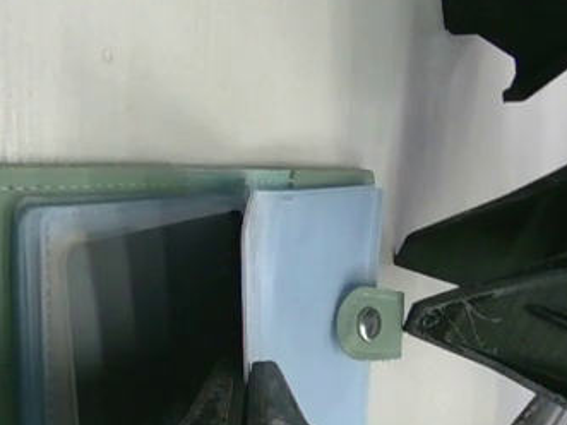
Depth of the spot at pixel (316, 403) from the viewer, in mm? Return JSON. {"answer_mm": 202}
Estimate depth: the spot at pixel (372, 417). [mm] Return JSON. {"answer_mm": 267}
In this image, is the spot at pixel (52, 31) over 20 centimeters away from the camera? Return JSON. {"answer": false}
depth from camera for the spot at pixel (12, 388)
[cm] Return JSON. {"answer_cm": 11.6}
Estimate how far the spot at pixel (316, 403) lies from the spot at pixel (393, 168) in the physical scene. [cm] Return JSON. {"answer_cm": 9.8}
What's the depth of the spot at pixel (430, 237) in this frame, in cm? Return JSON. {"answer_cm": 26.7}
